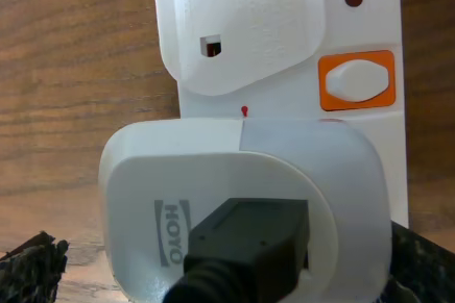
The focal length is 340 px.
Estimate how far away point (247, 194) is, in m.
0.068
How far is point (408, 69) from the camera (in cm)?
10.9
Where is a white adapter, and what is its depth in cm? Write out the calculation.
Pixel: (278, 14)
Endpoints: (119, 131), (404, 131)
Apparent size = 404 − 119 = 285 px
Actual size ≈ 7.9 cm
Depth = focal length × actual size / apparent size = 340 × 7.9 / 285 = 9.4 cm
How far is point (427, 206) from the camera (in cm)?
11.2
